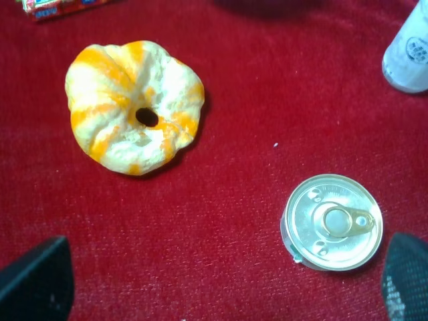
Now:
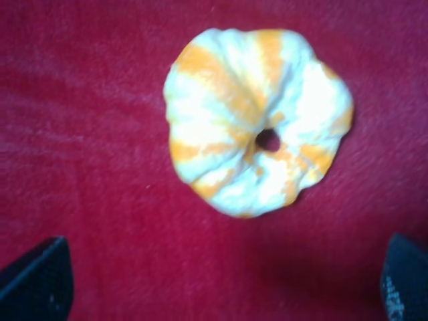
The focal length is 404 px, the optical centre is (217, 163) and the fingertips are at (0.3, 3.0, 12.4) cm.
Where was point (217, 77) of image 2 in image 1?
[98, 59]
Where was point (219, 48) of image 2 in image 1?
[99, 47]
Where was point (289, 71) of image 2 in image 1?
[149, 56]
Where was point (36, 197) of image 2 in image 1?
out of view
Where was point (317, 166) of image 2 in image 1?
[186, 129]
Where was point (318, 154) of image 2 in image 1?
[185, 120]
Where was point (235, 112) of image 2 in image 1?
[113, 80]
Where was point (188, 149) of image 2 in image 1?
[82, 113]
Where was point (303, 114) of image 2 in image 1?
[167, 89]
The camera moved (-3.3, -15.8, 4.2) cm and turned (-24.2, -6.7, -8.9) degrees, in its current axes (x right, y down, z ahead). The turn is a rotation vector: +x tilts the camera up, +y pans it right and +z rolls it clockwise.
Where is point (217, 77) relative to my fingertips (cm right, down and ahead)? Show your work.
In image 1: (98, 59)
Lens distortion: small
With the camera's turn undone = (98, 59) rotated by (24.2, 6.7, 8.9) degrees = (162, -172)
Disparity in y = -172 - 77 = -249 px
Pixels from centre = -172 - 163 = -335 px
Depth = (focal length * move down - pixels from centre * move ahead) / disparity = (404 * (-15.8) - (-335) * 4.2) / (-249) = (-6383.2 - (-1407)) / (-249) = -4976.2 / (-249) = 20.0 cm
Right of the camera = (x - centre x) * depth / focal length = (217 - 217) * 20.0 / 404 = 0.0 cm
Down from the camera = (y - centre y) * depth / focal length = (77 - 163) * 20.0 / 404 = -4.3 cm
Offset = (right, down, depth) - fingertips = (0.0, -4.3, 20.0) - (0.3, 3.0, 12.4) = (-0.3, -7.3, 7.6) cm
Would the fingertips close on that exact spot? no
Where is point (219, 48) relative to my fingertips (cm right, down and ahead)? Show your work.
In image 1: (99, 47)
Lens distortion: small
With the camera's turn undone = (99, 47) rotated by (24.2, 6.7, 8.9) degrees = (164, -190)
Disparity in y = -190 - 48 = -238 px
Pixels from centre = -190 - 163 = -353 px
Depth = (focal length * move down - pixels from centre * move ahead) / disparity = (404 * (-15.8) - (-353) * 4.2) / (-238) = (-6383.2 - (-1482.6)) / (-238) = -4900.6 / (-238) = 20.6 cm
Right of the camera = (x - centre x) * depth / focal length = (219 - 217) * 20.6 / 404 = 0.1 cm
Down from the camera = (y - centre y) * depth / focal length = (48 - 163) * 20.6 / 404 = -5.9 cm
Offset = (right, down, depth) - fingertips = (0.1, -5.9, 20.6) - (0.3, 3.0, 12.4) = (-0.2, -8.9, 8.2) cm
Would the fingertips close on that exact spot? no
